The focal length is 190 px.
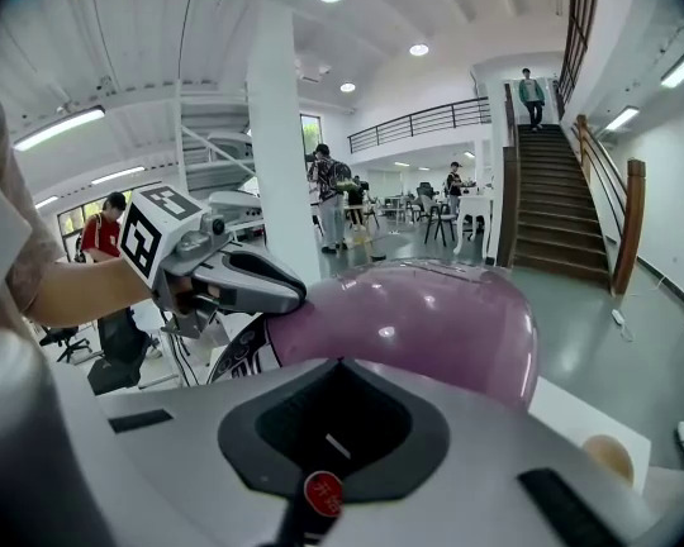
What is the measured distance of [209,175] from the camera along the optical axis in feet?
3.83

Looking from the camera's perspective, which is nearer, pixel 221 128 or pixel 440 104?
pixel 221 128

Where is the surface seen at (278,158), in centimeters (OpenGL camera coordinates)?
(-37.8, 67.1, -98.8)

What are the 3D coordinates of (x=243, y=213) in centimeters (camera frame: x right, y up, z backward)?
(-68.8, 41.6, -121.8)

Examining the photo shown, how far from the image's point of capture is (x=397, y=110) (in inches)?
204.79

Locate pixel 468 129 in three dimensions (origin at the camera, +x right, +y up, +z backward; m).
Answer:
(3.621, 4.106, -4.055)

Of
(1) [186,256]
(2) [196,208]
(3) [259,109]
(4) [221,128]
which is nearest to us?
(1) [186,256]

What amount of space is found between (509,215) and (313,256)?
2.08 m

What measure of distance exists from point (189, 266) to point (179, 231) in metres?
0.03

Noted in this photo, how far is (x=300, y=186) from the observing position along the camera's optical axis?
1112 mm

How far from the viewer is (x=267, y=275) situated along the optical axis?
0.710ft

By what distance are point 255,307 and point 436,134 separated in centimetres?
698.3

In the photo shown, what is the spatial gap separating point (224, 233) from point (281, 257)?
3.362 ft

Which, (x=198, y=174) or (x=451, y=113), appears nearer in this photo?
(x=198, y=174)

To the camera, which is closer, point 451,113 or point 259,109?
point 259,109

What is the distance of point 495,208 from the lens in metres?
1.68

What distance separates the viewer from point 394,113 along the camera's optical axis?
17.374ft

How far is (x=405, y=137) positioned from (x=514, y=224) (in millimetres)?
5566

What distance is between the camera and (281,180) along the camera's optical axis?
104.0 cm

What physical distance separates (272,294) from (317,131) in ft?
26.26

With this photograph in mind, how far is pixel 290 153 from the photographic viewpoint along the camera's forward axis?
39.90 inches

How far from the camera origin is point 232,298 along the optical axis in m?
0.17

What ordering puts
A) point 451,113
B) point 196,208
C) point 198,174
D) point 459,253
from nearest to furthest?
point 196,208
point 198,174
point 459,253
point 451,113
